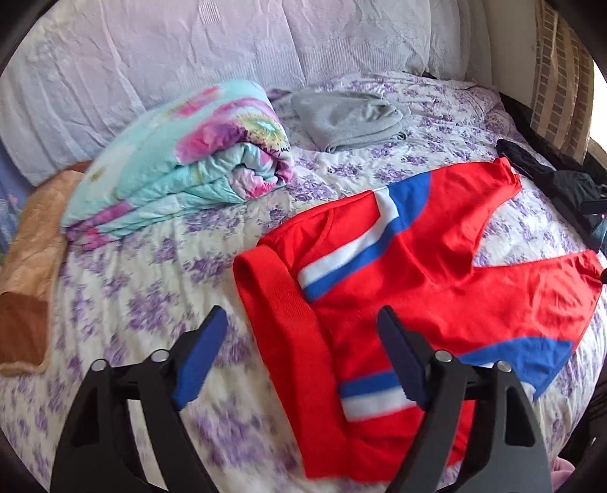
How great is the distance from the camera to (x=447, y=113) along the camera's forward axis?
0.540 meters

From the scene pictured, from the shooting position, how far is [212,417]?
15.1 cm

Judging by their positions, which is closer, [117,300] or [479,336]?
[479,336]

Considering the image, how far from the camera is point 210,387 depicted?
171mm

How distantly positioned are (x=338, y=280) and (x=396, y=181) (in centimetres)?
24.2

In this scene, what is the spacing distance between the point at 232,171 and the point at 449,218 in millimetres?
318

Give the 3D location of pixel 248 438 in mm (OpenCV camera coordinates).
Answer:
(-43, 155, 140)

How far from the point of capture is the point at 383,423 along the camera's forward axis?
5.02 inches

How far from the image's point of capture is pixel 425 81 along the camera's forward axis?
1.817 ft

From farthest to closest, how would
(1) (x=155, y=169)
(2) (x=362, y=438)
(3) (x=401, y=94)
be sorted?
(3) (x=401, y=94) > (1) (x=155, y=169) > (2) (x=362, y=438)

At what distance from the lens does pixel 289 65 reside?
1.733 ft

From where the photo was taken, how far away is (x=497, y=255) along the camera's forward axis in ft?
0.813

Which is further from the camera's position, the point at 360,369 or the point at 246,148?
the point at 246,148

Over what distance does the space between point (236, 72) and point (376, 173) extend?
496 millimetres

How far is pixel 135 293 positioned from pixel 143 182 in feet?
0.527

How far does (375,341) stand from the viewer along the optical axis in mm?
172

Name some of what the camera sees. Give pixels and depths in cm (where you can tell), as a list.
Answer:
- folded grey garment (349,118): 44.4 cm
- red waistband (281,315): 19.7 cm
- folded floral quilt (182,159): 27.7 cm
- white sheet (152,288): 24.1 cm
- brown pillow (34,266)

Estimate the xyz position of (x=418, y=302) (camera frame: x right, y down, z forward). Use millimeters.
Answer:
(111, 50, 198)
